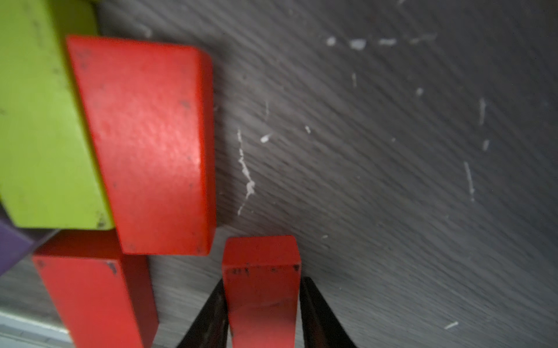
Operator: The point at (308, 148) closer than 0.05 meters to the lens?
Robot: No
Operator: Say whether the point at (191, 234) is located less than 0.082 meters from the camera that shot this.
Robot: Yes
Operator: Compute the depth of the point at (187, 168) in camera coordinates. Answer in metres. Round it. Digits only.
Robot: 0.05
